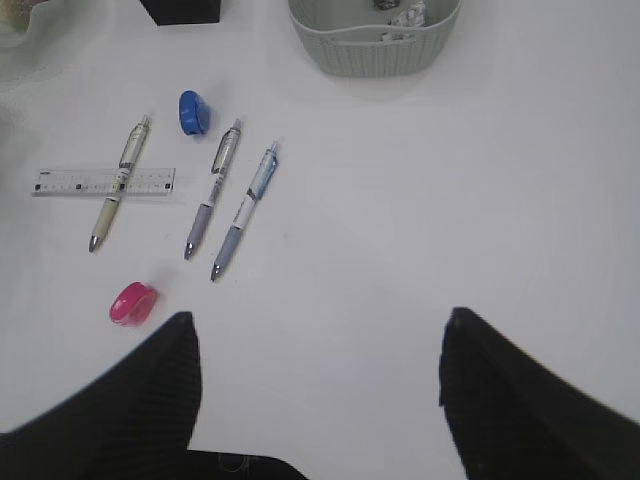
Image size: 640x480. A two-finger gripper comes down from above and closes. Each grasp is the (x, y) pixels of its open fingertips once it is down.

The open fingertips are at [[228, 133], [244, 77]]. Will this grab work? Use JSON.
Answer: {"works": false, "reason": "misses"}

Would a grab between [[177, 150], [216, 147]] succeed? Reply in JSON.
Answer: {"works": false, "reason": "misses"}

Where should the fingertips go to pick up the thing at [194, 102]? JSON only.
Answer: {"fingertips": [[170, 122], [226, 111]]}

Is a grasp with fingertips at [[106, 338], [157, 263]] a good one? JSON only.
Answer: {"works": true}

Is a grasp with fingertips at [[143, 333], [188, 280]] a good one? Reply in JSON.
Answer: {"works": false, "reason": "slips"}

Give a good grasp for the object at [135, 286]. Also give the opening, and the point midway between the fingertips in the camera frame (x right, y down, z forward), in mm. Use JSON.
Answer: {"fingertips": [[118, 332], [160, 278]], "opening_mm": 62, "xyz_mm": [-170, 79, 460]}

